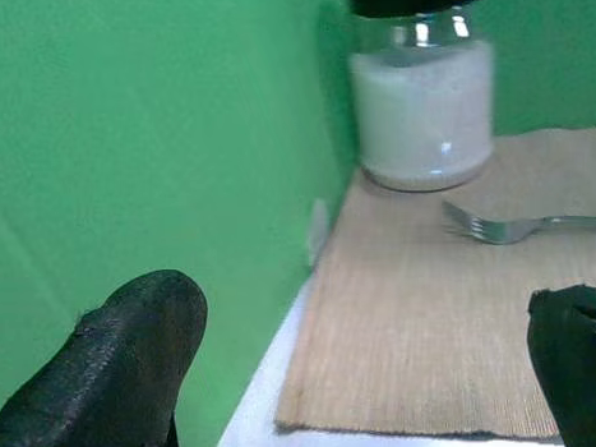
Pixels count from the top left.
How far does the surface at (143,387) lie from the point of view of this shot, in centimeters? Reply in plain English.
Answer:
Seen from the camera, the surface at (143,387) lies at a depth of 7.5 centimeters.
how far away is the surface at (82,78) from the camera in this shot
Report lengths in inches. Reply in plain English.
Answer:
The surface at (82,78) has a depth from the camera of 7.4 inches.
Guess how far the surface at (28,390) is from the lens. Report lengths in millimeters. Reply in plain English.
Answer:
From where the picture was taken, the surface at (28,390) is about 64 millimeters away.
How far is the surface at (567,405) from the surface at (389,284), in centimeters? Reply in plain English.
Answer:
As the crow flies, the surface at (567,405) to the surface at (389,284) is 24.3 centimeters.
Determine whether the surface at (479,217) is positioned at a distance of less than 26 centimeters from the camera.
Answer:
nope
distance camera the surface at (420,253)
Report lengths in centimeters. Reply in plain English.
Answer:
The surface at (420,253) sits 34.6 centimeters from the camera.
